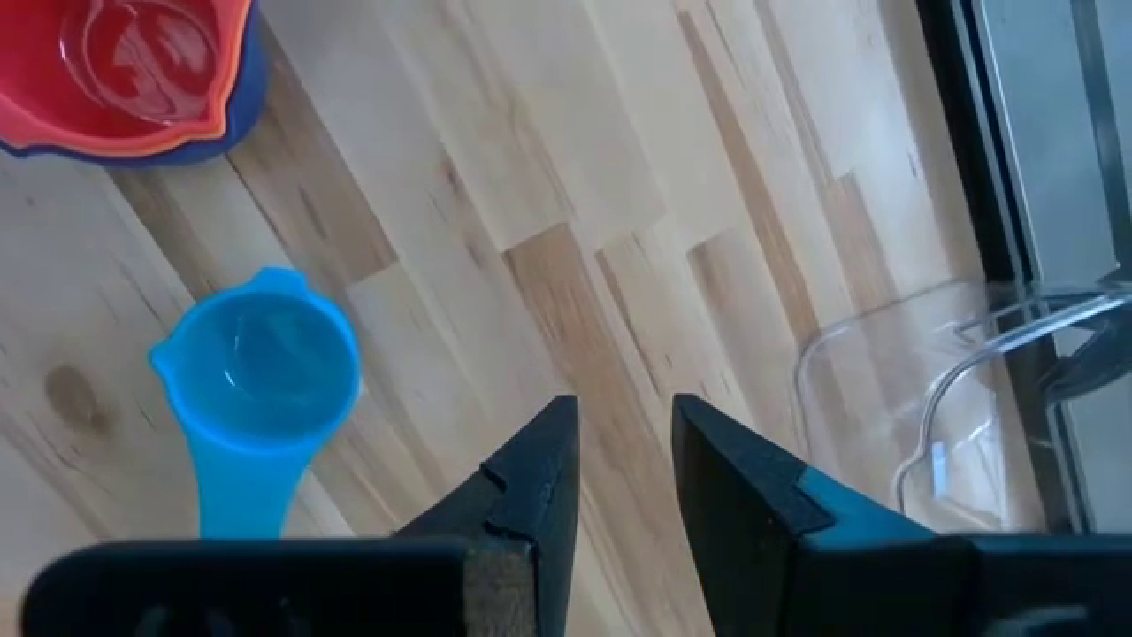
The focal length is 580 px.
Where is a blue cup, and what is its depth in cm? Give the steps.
Location: (257, 361)
Endpoints: (235, 289), (294, 491)
Size in pixels = √((294 − 235)² + (491 − 289)²) = 210 px
Actual size ≈ 8.9 cm
Depth = focal length × actual size / size in pixels = 580 × 8.9 / 210 = 24.6 cm
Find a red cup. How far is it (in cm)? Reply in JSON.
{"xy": [119, 68], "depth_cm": 21.8}
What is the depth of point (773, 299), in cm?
33.3
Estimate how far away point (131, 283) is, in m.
0.25
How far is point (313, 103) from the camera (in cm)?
25.5
